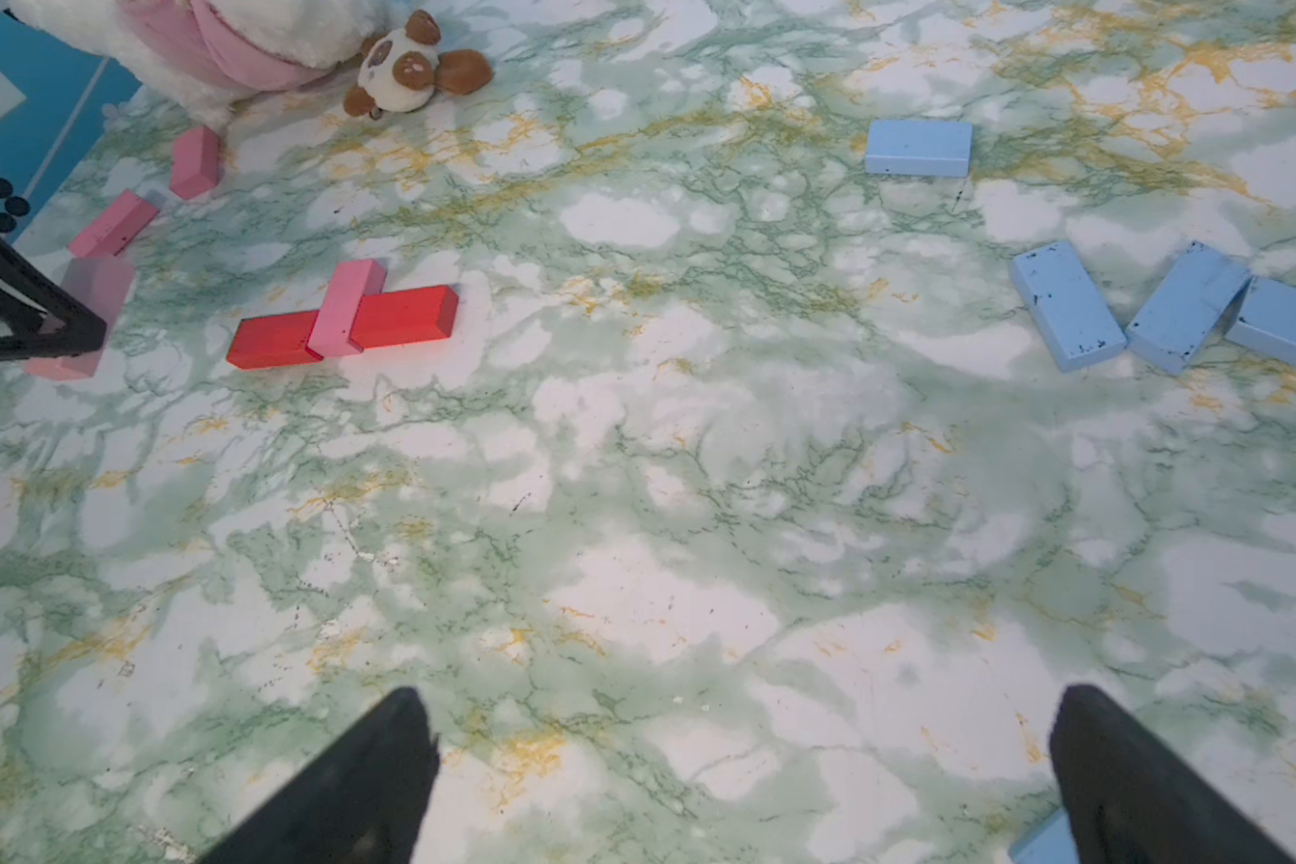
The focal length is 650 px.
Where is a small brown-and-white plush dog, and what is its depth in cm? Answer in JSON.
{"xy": [397, 79], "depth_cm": 48.5}
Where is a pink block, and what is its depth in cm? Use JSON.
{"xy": [358, 276], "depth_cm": 42.5}
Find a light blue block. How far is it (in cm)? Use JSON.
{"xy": [1201, 284], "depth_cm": 31.3}
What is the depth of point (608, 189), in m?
0.434
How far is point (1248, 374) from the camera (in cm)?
30.5
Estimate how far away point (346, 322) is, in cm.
40.7
